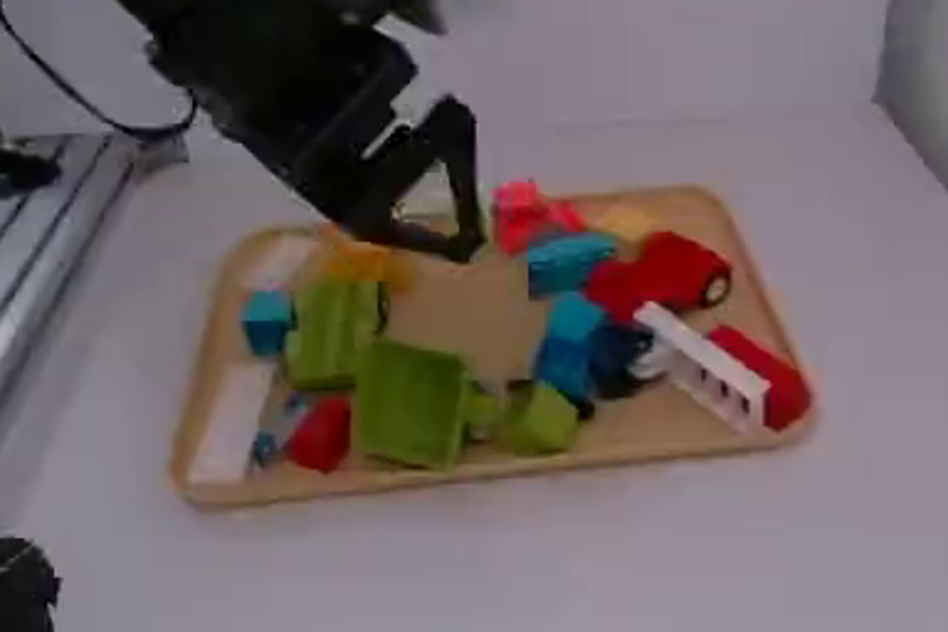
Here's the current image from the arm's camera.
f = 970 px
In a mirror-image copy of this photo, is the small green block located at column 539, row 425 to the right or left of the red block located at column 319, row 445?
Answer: left
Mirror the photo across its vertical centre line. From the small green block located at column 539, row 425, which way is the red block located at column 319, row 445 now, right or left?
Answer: right
